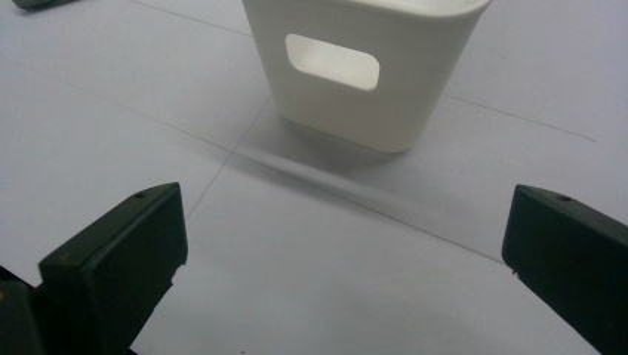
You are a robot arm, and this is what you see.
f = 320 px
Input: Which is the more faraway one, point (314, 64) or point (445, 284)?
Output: point (314, 64)
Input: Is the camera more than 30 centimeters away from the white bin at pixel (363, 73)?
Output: No.
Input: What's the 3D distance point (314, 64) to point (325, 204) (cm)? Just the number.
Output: 10.0
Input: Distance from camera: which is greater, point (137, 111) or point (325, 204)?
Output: point (137, 111)
